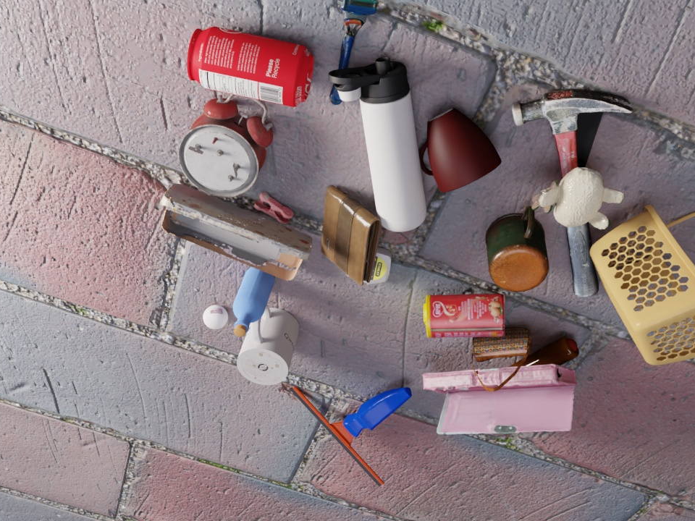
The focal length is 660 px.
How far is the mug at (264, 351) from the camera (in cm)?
107.8
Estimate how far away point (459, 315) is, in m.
0.993
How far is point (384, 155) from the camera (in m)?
0.825
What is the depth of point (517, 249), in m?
0.889
